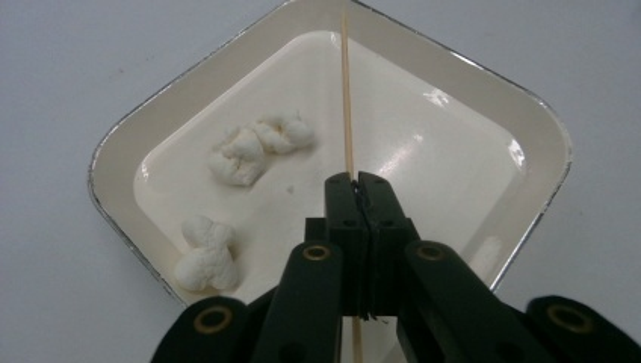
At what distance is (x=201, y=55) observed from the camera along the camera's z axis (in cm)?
17.9

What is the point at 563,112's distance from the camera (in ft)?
0.509

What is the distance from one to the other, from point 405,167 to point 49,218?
15.5cm

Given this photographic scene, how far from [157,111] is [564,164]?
0.550ft

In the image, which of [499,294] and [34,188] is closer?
[499,294]

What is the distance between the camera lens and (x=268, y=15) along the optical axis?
0.536 ft

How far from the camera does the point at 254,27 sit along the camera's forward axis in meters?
0.161

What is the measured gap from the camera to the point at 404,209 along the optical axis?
13.4 centimetres

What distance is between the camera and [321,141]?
0.490 ft

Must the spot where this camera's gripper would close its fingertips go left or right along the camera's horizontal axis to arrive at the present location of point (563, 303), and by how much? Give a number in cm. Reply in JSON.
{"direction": "right", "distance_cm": 3.5}

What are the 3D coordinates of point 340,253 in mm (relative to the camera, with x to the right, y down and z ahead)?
(4, 16, 72)

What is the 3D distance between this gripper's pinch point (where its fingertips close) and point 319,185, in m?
0.028

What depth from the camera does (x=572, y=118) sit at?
153mm

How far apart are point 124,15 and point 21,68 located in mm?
62

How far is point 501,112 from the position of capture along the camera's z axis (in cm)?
14.7

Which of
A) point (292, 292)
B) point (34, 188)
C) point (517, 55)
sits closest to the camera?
point (292, 292)

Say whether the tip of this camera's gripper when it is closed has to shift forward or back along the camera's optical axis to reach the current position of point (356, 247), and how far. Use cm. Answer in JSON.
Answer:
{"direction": "back", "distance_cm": 3.4}

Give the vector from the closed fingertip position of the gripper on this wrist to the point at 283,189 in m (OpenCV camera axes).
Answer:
(-0.025, -0.004, 0.025)

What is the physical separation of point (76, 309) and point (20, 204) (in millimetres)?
58

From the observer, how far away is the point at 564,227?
131mm

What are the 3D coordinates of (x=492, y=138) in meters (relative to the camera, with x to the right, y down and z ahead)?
(0.077, -0.020, 0.147)

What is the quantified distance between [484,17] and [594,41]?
5.8cm

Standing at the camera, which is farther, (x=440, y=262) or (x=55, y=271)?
(x=55, y=271)

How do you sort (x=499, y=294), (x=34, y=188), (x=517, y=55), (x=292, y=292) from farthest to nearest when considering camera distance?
(x=517, y=55) > (x=34, y=188) > (x=499, y=294) > (x=292, y=292)

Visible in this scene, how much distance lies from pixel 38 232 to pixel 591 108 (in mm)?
255

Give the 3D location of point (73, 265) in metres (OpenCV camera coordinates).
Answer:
(-0.099, 0.033, 0.130)

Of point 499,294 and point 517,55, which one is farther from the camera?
point 517,55
